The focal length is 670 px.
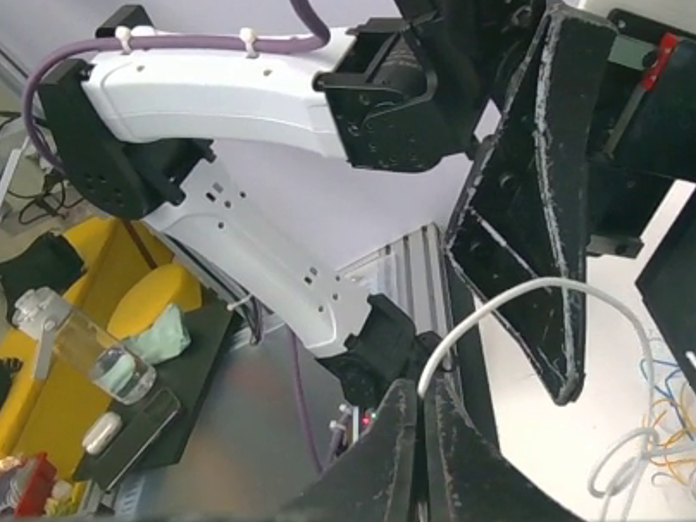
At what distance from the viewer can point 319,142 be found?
0.391 metres

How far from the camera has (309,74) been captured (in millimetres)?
371

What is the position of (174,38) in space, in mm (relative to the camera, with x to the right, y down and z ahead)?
(-102, -132, 426)

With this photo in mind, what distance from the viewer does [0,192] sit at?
0.763 metres

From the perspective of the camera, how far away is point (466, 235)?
25.7 cm

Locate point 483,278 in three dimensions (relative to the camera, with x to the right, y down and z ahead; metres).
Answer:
(0.052, 0.007, 0.252)

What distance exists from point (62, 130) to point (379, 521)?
44.6 centimetres

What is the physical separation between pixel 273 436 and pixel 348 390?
222 millimetres

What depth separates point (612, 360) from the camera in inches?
23.35

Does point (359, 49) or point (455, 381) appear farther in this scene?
point (455, 381)

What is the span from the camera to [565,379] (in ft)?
0.696

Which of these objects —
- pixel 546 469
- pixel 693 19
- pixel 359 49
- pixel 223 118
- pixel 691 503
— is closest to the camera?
pixel 693 19

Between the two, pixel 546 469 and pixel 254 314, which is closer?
pixel 546 469

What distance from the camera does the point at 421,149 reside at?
0.356m

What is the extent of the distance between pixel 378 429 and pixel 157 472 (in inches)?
34.12

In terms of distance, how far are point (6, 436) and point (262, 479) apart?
5.704ft

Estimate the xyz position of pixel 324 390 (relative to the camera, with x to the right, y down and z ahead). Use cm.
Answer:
(-2.7, 15.7, 81.6)

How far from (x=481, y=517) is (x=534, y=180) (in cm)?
17.9

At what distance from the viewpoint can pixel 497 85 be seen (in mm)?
320

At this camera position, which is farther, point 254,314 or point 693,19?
point 254,314

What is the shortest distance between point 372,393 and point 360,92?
342mm

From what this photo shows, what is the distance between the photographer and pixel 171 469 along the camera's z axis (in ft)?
2.901

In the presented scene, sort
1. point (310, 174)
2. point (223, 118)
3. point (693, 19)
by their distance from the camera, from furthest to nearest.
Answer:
1. point (310, 174)
2. point (223, 118)
3. point (693, 19)
